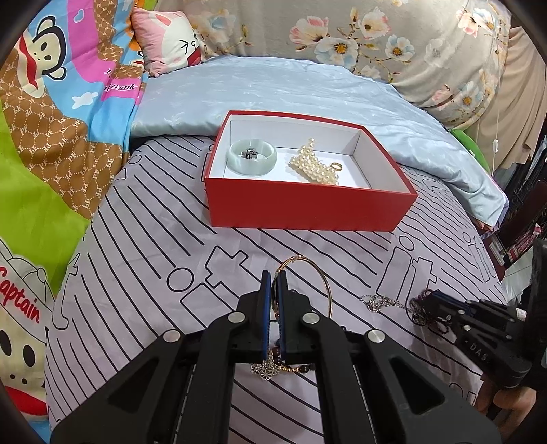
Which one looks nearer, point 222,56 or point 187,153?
point 187,153

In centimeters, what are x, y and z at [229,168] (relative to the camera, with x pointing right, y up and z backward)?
(-6.2, 7.5, -28.8)

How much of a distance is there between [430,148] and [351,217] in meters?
0.441

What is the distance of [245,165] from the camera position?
0.894ft

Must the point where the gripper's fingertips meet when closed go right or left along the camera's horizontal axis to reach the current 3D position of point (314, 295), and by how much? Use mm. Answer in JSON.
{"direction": "right", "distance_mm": 38}

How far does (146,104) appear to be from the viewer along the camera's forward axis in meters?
0.354

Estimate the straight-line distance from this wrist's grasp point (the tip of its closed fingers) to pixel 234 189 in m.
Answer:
0.087

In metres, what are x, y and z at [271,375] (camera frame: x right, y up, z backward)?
(-0.001, -0.121, -0.133)

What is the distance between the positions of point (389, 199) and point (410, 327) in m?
0.139

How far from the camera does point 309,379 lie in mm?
133

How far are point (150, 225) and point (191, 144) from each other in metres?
0.177

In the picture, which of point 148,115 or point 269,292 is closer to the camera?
point 269,292

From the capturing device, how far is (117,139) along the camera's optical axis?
0.281 m

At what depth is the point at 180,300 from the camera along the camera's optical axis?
6.38 inches

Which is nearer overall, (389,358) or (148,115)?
(389,358)

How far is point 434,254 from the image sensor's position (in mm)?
228

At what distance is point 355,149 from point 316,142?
0.076 meters

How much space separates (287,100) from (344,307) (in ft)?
1.420

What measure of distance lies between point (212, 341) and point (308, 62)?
1.124 m

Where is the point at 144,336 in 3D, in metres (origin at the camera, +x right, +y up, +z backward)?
(-0.109, -0.097, -0.133)

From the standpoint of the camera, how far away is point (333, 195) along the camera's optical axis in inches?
7.52

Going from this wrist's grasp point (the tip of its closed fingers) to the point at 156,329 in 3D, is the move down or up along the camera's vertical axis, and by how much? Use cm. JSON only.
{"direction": "down", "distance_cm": 5.6}

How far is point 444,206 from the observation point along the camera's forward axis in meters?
0.304

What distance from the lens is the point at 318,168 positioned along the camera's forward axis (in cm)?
28.1

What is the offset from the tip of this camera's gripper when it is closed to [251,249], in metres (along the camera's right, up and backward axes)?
(-0.021, 0.007, -0.077)

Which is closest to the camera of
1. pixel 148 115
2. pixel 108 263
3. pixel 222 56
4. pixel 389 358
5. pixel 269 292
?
pixel 389 358

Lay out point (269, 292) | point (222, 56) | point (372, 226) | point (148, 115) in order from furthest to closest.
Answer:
point (222, 56) → point (148, 115) → point (372, 226) → point (269, 292)
